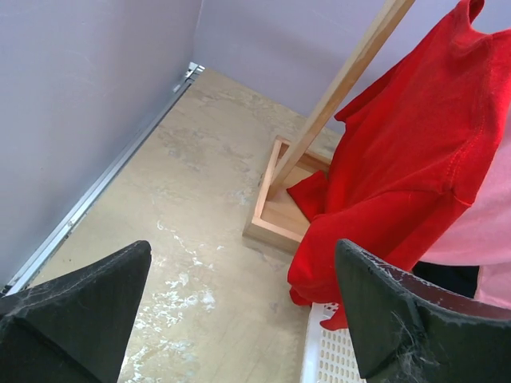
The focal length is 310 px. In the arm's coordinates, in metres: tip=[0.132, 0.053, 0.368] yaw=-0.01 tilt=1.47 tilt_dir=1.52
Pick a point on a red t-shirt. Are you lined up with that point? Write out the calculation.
Red t-shirt: at (417, 147)
Spot straight below the gripper: (163, 360)
Error right in the image ≈ 0.197 m
Error up in the image ≈ 0.161 m
Image right, in the arm's axes = (cos(yaw), sin(yaw)) = (cos(-0.01), sin(-0.01)) = (1.000, -0.010)
Image up, in the arm's axes = (-sin(yaw), cos(yaw)) = (0.010, 1.000)
Move = error right × image right + error up × image up = 0.197 × (1.000, -0.010) + 0.161 × (0.010, 1.000) = (0.199, 0.159) m
Target = tip + move = (0.132, 0.053) + (0.199, 0.159) = (0.331, 0.212) m
Length of the move = √(0.199² + 0.159²) = 0.255 m
Lined up (within 0.02 m)? 0.255 ≥ 0.02, so no
